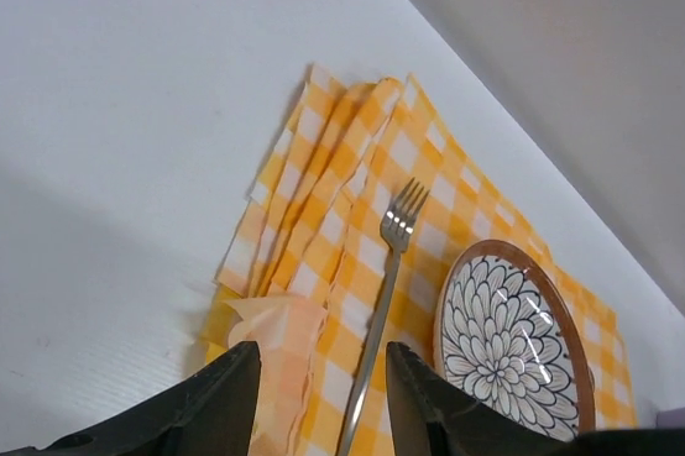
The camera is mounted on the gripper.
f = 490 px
Query: how far ahead of the gripper tips is the pale orange napkin at 273,367 along its axis
Result: About 4.3 centimeters.
Query: side-to-side offset of the pale orange napkin at 273,367 from fingertips
Result: 3.1 centimeters left.
